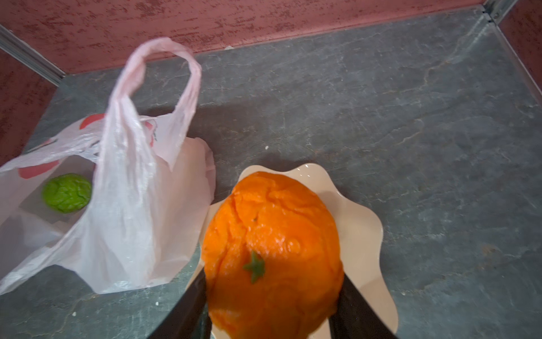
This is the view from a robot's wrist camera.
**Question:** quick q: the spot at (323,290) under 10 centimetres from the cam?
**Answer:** Yes.

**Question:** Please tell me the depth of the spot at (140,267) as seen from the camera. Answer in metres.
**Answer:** 0.17 metres.

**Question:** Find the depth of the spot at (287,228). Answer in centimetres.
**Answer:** 7 centimetres.

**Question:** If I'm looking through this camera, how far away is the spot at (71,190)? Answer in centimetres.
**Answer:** 36 centimetres.

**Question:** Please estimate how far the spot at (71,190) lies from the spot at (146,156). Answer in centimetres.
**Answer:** 37 centimetres.

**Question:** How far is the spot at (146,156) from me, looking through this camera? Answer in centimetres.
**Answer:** 13 centimetres.

